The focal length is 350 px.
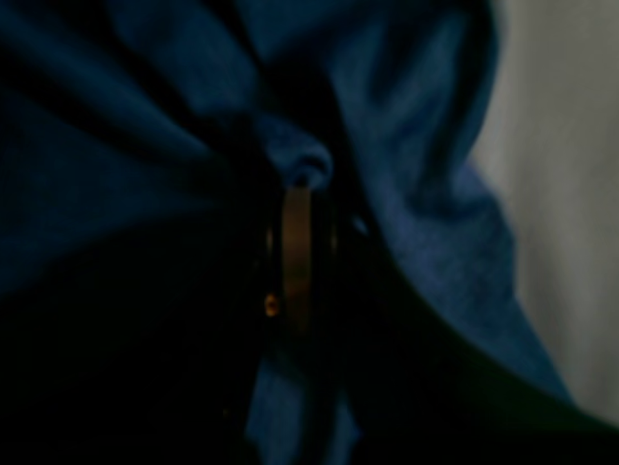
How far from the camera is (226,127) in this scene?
0.347 feet

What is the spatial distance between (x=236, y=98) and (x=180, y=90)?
16mm

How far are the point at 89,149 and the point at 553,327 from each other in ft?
0.670

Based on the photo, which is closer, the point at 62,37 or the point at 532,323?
the point at 62,37

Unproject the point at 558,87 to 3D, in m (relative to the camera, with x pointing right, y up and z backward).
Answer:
(0.106, 0.062, -0.151)

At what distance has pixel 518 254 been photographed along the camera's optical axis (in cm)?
15.8

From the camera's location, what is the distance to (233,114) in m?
0.106

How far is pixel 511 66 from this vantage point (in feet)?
0.471

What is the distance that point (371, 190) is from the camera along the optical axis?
0.384ft

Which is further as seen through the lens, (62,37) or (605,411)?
(605,411)

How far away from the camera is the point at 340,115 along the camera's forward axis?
112 mm

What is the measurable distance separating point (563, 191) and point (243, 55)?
14.9 centimetres

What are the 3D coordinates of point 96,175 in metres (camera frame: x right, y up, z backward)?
(-0.061, 0.016, -0.100)

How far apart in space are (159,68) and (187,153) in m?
0.024

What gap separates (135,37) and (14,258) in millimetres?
69

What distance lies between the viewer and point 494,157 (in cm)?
14.8

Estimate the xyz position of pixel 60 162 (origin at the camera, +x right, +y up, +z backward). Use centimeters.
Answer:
(-6.9, 1.9, -9.7)

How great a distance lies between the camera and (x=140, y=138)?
0.100m

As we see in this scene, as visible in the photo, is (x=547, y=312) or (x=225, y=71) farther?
(x=547, y=312)

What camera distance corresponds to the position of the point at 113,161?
0.101 metres
